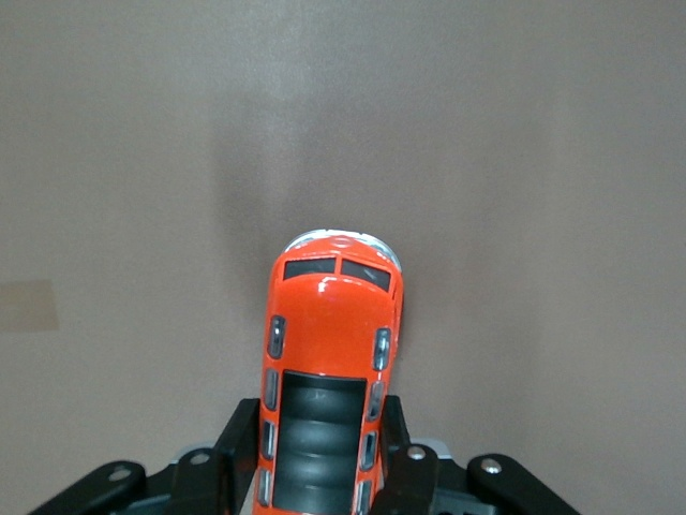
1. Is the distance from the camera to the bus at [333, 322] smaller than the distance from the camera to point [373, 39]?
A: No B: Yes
B
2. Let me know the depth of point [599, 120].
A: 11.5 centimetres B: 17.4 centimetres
B
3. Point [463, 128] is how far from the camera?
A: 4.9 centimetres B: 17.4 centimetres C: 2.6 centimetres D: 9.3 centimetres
B
